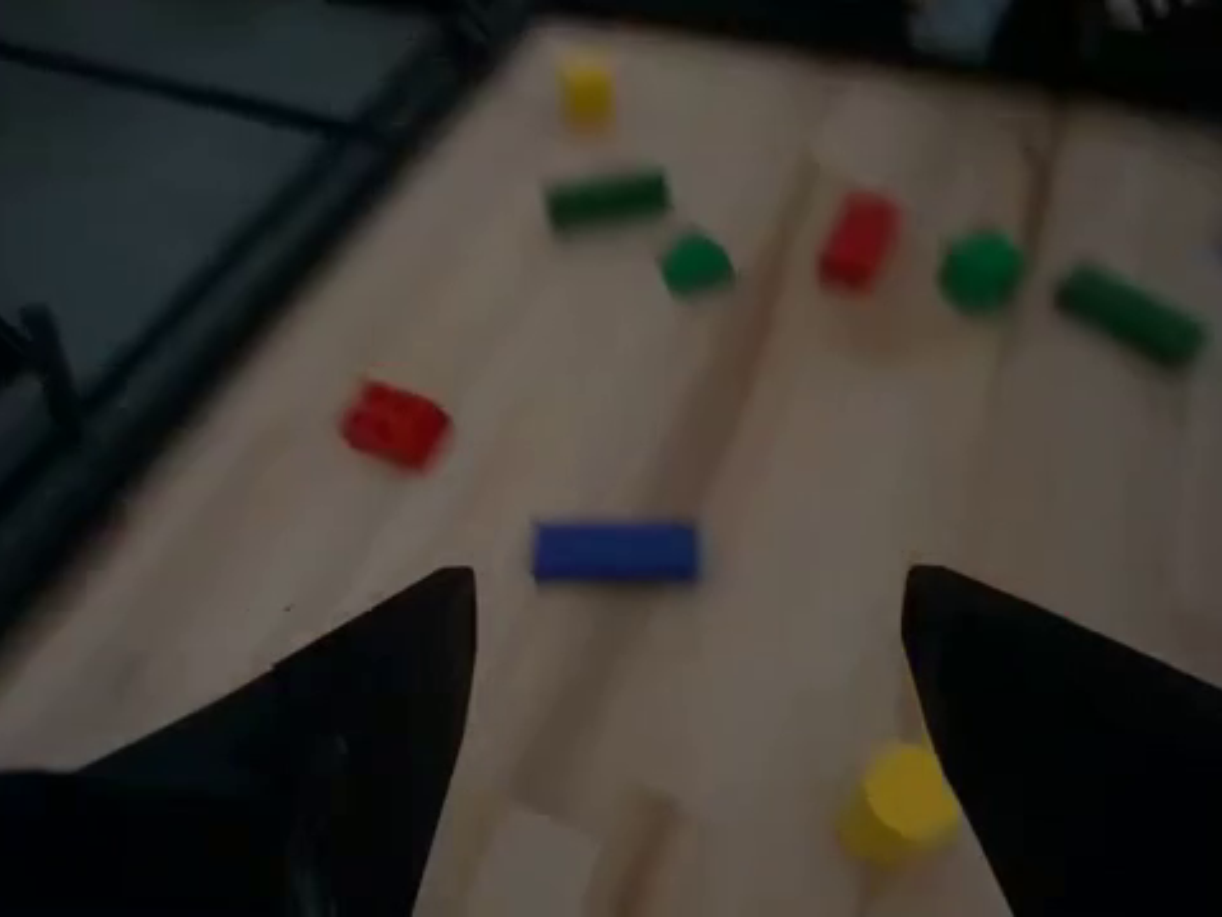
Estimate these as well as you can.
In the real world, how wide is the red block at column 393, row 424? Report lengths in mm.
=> 33
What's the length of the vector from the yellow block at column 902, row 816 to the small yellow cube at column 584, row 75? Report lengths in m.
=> 0.49
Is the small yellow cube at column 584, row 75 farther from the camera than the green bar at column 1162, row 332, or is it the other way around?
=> small yellow cube
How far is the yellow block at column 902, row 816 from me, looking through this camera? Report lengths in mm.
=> 260
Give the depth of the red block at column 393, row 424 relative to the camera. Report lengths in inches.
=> 16
